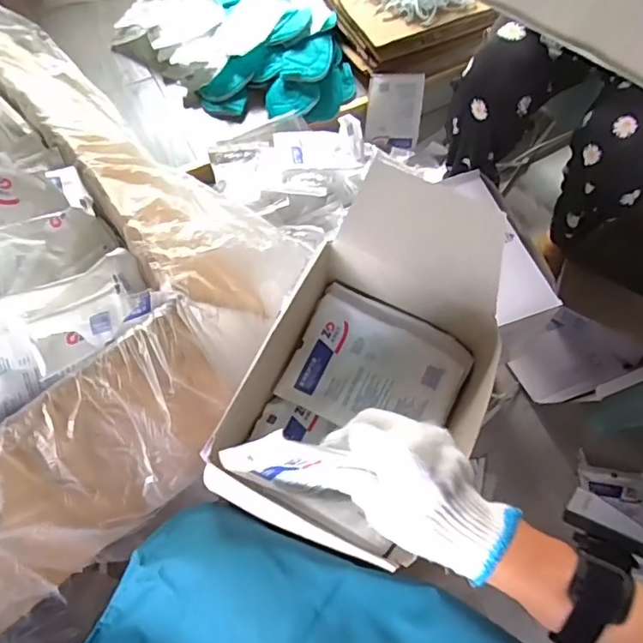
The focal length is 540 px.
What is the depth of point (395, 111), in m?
1.260
